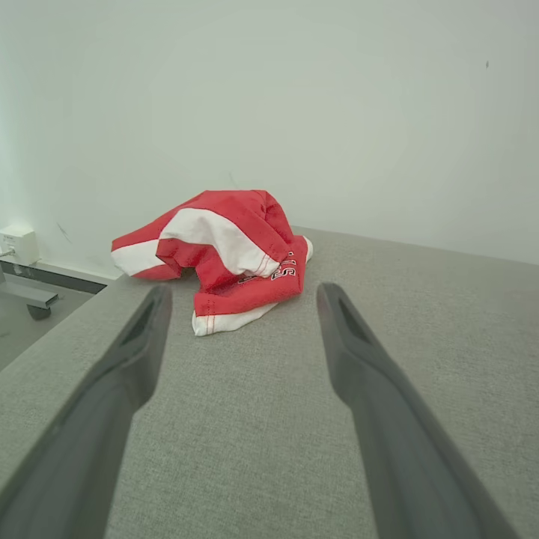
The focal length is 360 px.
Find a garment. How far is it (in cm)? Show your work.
Pixel: (224, 251)
Opposite edges: (185, 202), (250, 322)
Apparent size = √((250 − 185)² + (322 − 202)²) = 136 px
Physical size ≈ 13.5 cm
Distance from the camera = focal length × physical size / apparent size = 360 × 13.5 / 136 = 35.7 cm
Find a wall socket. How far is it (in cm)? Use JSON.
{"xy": [16, 243], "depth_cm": 92.4}
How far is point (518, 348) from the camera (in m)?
0.30
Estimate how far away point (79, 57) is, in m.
0.71
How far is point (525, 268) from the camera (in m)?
0.44
